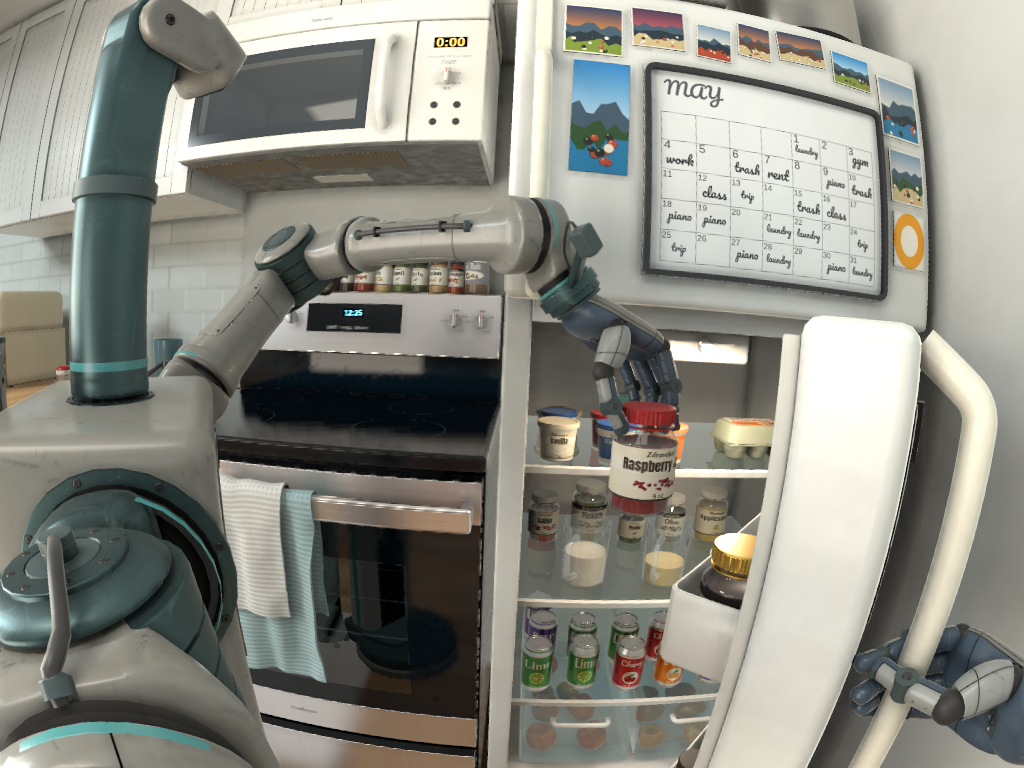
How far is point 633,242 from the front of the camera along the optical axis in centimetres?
67.2

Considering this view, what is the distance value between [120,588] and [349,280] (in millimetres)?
1349

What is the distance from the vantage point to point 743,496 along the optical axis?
1329 mm

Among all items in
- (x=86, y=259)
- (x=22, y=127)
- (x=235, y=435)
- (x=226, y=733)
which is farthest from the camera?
(x=22, y=127)

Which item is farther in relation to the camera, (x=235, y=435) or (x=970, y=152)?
(x=235, y=435)

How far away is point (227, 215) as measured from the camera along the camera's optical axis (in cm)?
144.7

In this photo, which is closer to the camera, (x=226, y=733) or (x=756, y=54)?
(x=226, y=733)

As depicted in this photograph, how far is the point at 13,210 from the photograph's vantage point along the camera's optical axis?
3.700 feet

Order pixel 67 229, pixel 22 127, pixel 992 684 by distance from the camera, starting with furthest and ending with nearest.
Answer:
pixel 67 229
pixel 22 127
pixel 992 684

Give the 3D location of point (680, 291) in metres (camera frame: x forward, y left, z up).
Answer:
(0.679, -0.226, 0.124)

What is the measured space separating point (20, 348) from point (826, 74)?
2182 millimetres

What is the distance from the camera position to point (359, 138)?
3.383ft

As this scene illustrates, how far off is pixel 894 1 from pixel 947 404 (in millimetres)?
761

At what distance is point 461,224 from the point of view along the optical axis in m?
0.509

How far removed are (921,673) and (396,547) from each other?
0.821 metres

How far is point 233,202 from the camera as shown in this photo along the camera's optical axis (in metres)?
1.364

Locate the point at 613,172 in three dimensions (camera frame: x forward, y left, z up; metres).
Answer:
(0.658, -0.135, 0.281)

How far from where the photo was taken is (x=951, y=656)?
0.763 feet

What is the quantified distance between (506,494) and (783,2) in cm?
94.7

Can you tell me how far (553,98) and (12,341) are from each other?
1.734 metres

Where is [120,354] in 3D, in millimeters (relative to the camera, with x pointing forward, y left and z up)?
(282, 257, 19)

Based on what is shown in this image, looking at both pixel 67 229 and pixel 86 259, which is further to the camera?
pixel 67 229

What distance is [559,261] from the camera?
0.493 metres
